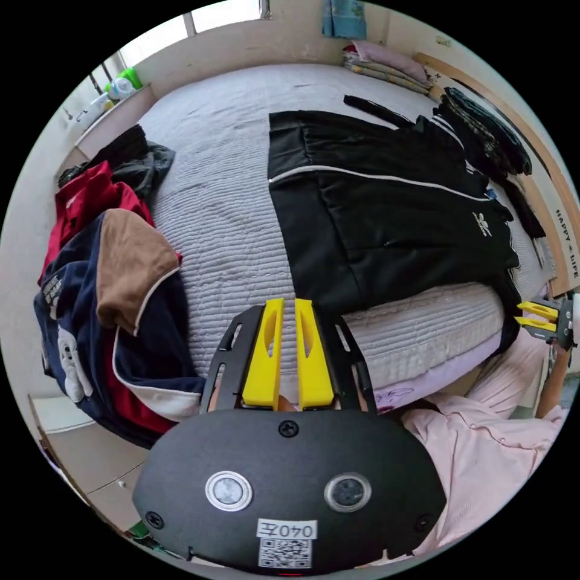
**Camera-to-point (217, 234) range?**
244 mm

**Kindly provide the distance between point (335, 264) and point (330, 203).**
100 mm

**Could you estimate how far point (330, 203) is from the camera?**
234 mm

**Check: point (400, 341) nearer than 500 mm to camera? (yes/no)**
Yes

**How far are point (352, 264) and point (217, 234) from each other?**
208 mm

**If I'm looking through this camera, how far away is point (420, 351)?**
207 mm

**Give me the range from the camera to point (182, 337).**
201 mm

